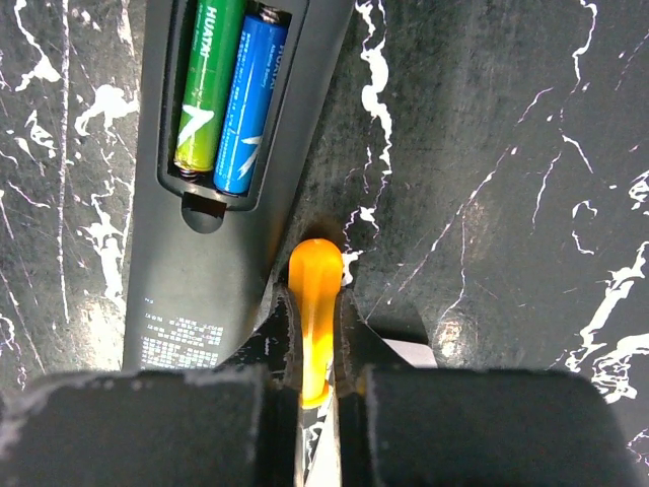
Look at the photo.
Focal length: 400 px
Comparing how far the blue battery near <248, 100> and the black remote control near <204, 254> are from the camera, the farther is the black remote control.
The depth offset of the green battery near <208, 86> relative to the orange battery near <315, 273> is -0.033 m.
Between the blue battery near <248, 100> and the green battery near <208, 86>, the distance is 0.010 m.
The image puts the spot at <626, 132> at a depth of 0.118 m.
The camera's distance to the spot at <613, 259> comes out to 0.142 m.
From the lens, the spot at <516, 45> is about 0.106 m away.
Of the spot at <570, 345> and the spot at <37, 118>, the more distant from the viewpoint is the spot at <570, 345>.
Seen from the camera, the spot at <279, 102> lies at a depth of 0.097 m.
